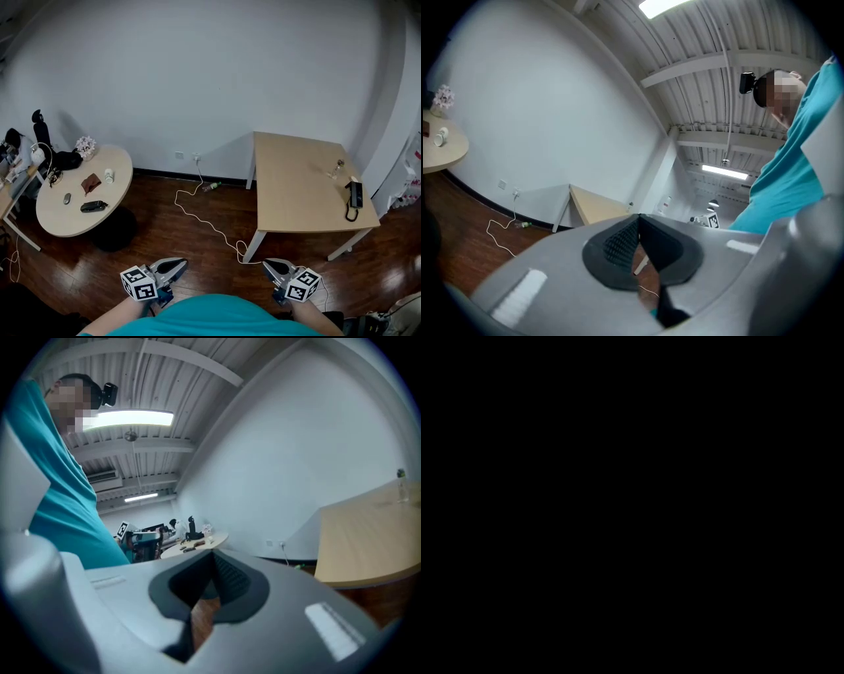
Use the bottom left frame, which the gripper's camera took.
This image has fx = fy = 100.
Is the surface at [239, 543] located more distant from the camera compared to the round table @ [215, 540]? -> Yes.
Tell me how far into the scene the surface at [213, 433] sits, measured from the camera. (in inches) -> Roughly 63.1 in.
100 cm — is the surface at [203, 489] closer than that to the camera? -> No.
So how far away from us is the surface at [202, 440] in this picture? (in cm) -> I'd estimate 176.3 cm.
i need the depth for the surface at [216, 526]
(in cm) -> About 211.2 cm from the camera.
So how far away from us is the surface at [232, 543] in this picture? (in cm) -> About 183.1 cm.
